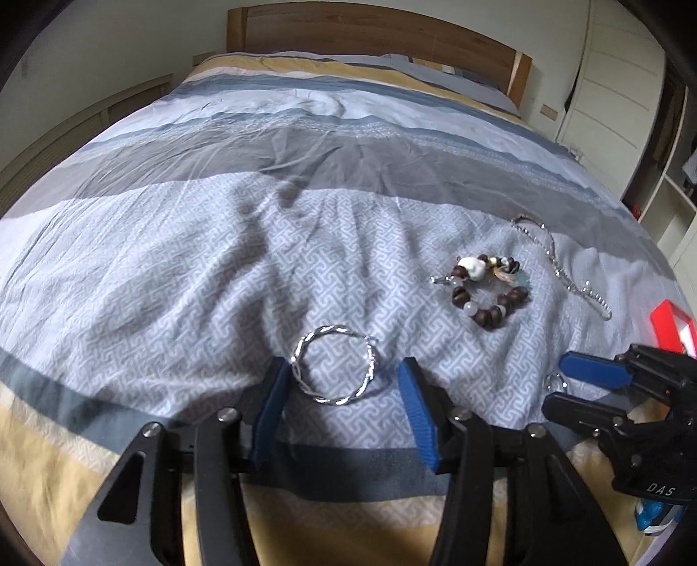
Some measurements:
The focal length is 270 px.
Q: What is the depth value of pixel (x=544, y=397)?
A: About 10.8 centimetres
Q: Compare the depth of pixel (x=193, y=210) and pixel (x=402, y=382); which is closer to the camera?
A: Pixel (x=402, y=382)
Q: So how far away from us is pixel (x=554, y=335) in this picture?
A: About 13.4 centimetres
Q: ok so pixel (x=307, y=284) and pixel (x=147, y=334), which one is further away from the camera in this shot
A: Pixel (x=307, y=284)
Q: Determine whether pixel (x=454, y=248) is positioned at a distance of less than 30 centimetres from the camera.
A: Yes
Q: From pixel (x=544, y=397), how far is pixel (x=307, y=284)?
A: About 14.5 centimetres
Q: dist pixel (x=554, y=335) to pixel (x=193, y=210)?
A: About 25.9 centimetres
